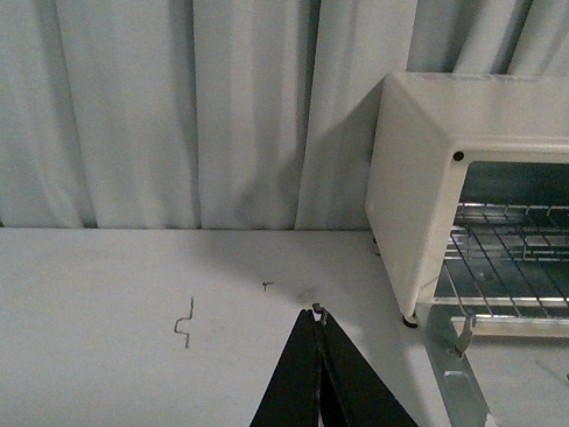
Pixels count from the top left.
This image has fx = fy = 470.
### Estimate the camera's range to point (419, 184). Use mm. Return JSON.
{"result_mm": 387}

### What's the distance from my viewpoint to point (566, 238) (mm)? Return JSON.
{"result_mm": 515}

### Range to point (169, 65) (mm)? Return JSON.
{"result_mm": 463}

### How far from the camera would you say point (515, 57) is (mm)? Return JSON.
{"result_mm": 494}

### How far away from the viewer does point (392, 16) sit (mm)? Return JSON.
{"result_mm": 450}

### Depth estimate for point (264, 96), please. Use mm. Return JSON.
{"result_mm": 484}

